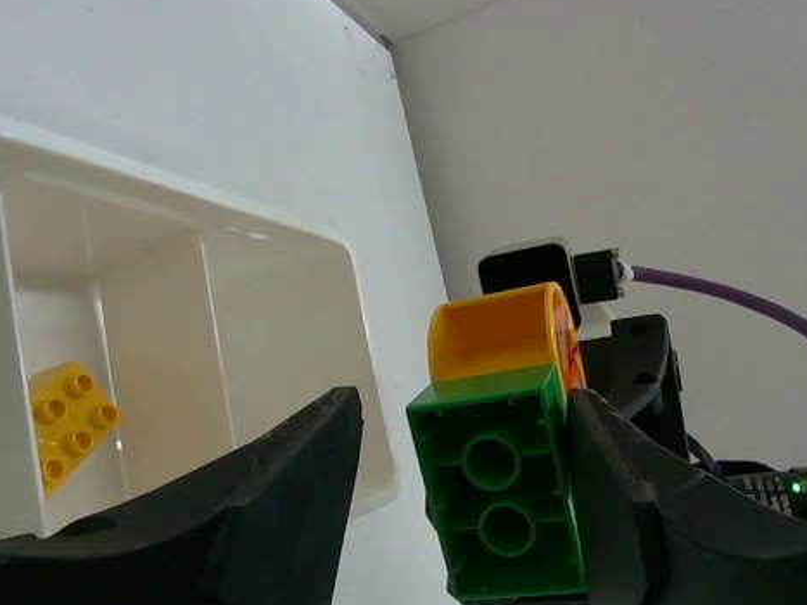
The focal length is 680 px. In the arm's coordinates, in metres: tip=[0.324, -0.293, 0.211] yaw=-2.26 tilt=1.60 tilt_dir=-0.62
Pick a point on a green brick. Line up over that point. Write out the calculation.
Green brick: at (488, 433)
Where the gripper would land: (471, 403)
Gap right in the picture: about 0.001 m
Gap up in the picture: about -0.008 m
Picture right, in the arm's axes = (cos(yaw), sin(yaw)) = (cos(-2.26), sin(-2.26)) = (-0.636, -0.772)
Picture up, in the arm's axes = (-sin(yaw), cos(yaw)) = (0.772, -0.636)
Move = gap right * picture right + gap up * picture up = 0.001 * (-0.636, -0.772) + (-0.008) * (0.772, -0.636) = (-0.007, 0.004) m
Target = tip + move = (0.324, -0.293) + (-0.007, 0.004) = (0.317, -0.289) m
Distance to move = sqrt((-0.007)^2 + 0.004^2) = 0.008 m
Lined up before the move (within 0.02 m)? 0.008 < 0.02, so yes
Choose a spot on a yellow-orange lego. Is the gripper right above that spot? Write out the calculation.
Yellow-orange lego: at (73, 413)
Where the gripper would land: (471, 403)
Gap right in the picture: about 0.018 m (measured in the arm's xy plane; from this camera angle, the point appears left of the landing spot)
Gap up in the picture: about 0.061 m
Picture right, in the arm's axes = (cos(yaw), sin(yaw)) = (cos(-2.26), sin(-2.26)) = (-0.636, -0.772)
Picture up, in the arm's axes = (-sin(yaw), cos(yaw)) = (0.772, -0.636)
Move = gap right * picture right + gap up * picture up = 0.018 * (-0.636, -0.772) + 0.061 * (0.772, -0.636) = (0.036, -0.053) m
Target = tip + move = (0.324, -0.293) + (0.036, -0.053) = (0.360, -0.346) m
Distance to move = sqrt(0.036^2 + (-0.053)^2) = 0.064 m
Lined up (within 0.02 m)? 0.064 >= 0.02, so no
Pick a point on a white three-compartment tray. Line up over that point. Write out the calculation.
White three-compartment tray: at (66, 258)
Where the gripper would land: (471, 403)
Gap right in the picture: about -0.014 m
Gap up in the picture: about 0.119 m
Picture right, in the arm's axes = (cos(yaw), sin(yaw)) = (cos(-2.26), sin(-2.26)) = (-0.636, -0.772)
Picture up, in the arm's axes = (-sin(yaw), cos(yaw)) = (0.772, -0.636)
Move = gap right * picture right + gap up * picture up = -0.014 * (-0.636, -0.772) + 0.119 * (0.772, -0.636) = (0.101, -0.065) m
Target = tip + move = (0.324, -0.293) + (0.101, -0.065) = (0.425, -0.358) m
Distance to move = sqrt(0.101^2 + (-0.065)^2) = 0.120 m
Lined up before the move (within 0.02 m)? 0.120 >= 0.02, so no
